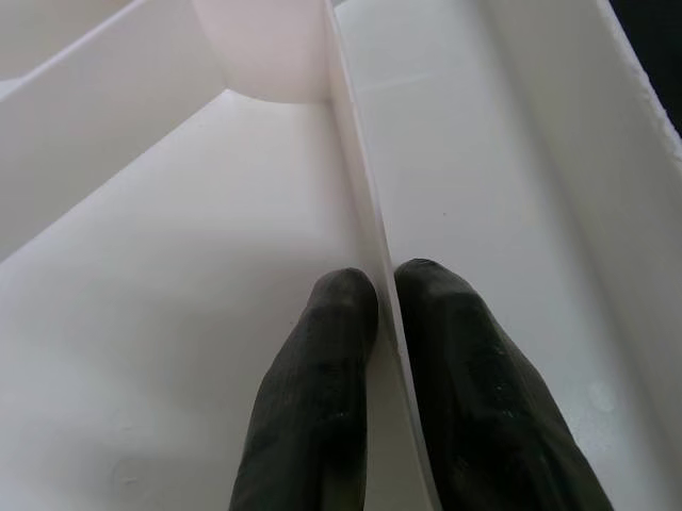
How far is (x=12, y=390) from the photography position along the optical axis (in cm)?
9.9

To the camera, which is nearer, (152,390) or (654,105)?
(654,105)

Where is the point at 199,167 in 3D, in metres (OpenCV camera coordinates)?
(-0.042, -0.025, 0.123)

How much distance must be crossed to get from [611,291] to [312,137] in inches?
3.22

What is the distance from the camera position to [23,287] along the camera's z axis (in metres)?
0.11

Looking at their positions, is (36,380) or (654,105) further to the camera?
(36,380)

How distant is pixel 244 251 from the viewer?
0.11 meters

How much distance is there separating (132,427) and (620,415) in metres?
0.10

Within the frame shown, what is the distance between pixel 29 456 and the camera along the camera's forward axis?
0.308 feet

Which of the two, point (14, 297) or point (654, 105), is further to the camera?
point (14, 297)

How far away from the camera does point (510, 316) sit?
0.09 metres

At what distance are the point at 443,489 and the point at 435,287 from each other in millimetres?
38

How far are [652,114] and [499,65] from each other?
6.3 cm

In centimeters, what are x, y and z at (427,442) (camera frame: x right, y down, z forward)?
(1.3, 2.9, 6.7)

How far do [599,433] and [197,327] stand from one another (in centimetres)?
8.7

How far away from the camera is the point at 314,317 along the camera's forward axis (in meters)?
0.08

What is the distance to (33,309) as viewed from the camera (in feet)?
0.35

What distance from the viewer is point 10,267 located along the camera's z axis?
116 millimetres

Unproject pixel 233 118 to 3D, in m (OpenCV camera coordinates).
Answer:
(-0.033, -0.040, 0.126)

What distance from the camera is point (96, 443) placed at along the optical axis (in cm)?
9.3
